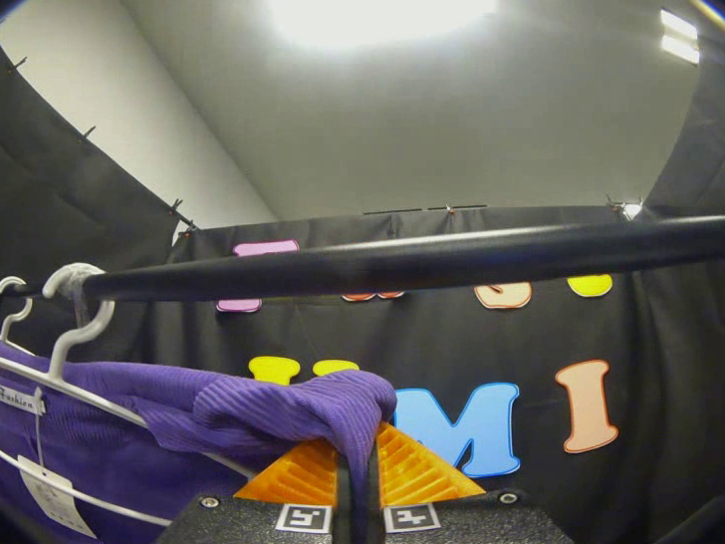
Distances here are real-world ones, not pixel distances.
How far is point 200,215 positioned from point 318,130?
100.3cm

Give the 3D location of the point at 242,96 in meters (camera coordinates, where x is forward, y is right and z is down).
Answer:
(1.670, -0.771, -1.289)

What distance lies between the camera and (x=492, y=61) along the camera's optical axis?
1335mm

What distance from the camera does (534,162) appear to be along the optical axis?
2.003 metres

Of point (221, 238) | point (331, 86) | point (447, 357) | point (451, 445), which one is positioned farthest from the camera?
point (331, 86)

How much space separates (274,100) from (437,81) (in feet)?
3.356

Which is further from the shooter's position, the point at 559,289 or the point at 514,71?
the point at 514,71

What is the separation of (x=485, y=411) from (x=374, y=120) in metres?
1.919

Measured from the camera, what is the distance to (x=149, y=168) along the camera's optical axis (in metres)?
1.302

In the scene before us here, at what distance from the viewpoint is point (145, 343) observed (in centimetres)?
90.1

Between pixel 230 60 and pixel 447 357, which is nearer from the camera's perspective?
pixel 447 357

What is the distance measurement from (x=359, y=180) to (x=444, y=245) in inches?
95.38

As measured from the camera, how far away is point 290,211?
2761mm

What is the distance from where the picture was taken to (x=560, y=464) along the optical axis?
0.528 m

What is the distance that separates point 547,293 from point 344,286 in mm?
911

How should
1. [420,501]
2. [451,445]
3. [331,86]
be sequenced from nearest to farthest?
[420,501], [451,445], [331,86]

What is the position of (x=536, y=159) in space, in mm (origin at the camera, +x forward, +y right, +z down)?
(1972, 1283, -931)

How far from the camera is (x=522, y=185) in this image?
2.228 m

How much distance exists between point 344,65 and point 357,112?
15.12 inches

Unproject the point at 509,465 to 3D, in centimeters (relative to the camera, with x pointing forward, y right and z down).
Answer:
(57.1, 35.2, 52.4)

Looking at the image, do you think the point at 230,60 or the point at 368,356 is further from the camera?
the point at 230,60

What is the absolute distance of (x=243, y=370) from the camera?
83.5cm

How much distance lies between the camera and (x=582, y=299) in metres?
0.785
